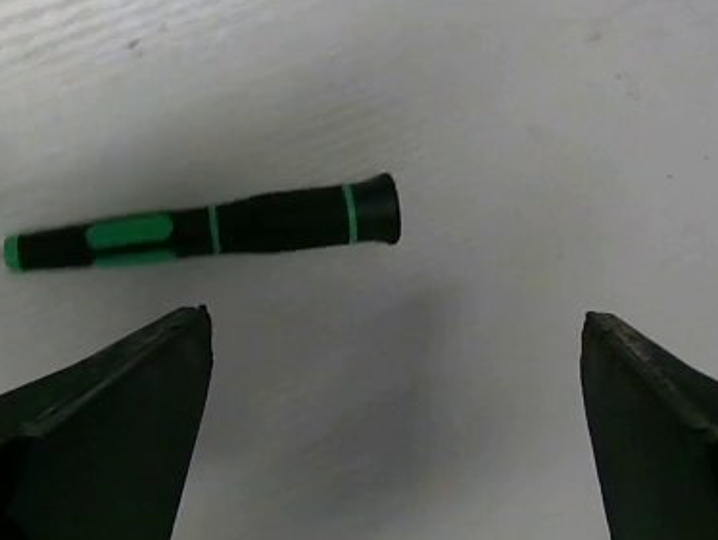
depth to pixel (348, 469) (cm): 24
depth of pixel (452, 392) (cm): 24
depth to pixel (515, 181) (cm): 22
